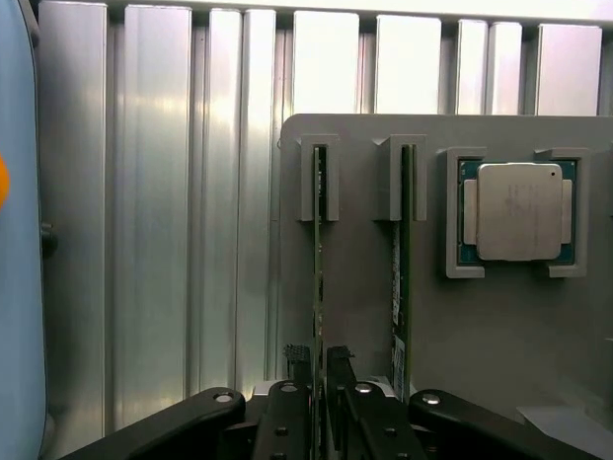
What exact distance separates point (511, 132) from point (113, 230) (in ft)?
0.644

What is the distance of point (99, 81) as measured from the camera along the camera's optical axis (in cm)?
18.2

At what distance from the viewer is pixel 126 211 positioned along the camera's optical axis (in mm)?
186

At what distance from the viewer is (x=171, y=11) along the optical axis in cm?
18.4

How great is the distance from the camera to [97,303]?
185mm

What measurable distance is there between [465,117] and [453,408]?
13.7 cm

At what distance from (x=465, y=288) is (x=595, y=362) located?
77 mm

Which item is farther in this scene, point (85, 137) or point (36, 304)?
point (85, 137)

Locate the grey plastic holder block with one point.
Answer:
(500, 332)

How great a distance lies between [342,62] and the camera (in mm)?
187

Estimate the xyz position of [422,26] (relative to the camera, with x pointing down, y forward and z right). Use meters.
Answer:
(-0.099, 0.189, 0.056)

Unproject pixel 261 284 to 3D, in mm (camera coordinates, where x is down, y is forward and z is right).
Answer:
(27, 190, -22)

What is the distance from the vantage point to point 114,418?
0.189 m

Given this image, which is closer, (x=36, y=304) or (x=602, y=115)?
(x=36, y=304)

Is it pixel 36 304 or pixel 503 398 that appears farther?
pixel 503 398

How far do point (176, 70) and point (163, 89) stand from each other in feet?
0.036

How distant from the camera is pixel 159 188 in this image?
186 mm

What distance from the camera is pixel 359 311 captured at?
18.3 cm

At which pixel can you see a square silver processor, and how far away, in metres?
(519, 211), 0.170 metres
